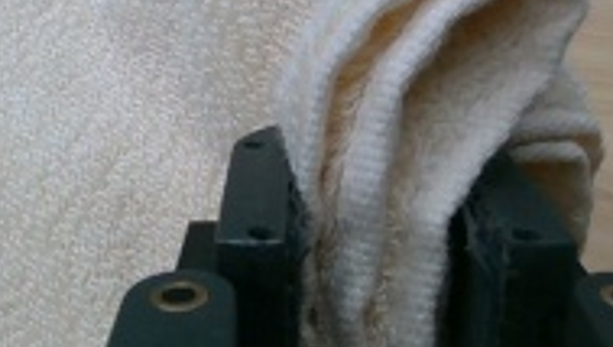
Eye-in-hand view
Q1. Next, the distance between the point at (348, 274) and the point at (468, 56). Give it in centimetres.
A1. 2.8 centimetres

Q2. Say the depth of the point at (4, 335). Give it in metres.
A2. 0.091 metres

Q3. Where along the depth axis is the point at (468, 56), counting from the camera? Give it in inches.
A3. 3.2 inches

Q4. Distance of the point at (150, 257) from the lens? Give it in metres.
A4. 0.092 metres

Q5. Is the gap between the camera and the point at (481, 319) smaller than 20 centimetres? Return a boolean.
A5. true

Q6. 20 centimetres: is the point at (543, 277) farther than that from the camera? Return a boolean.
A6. false

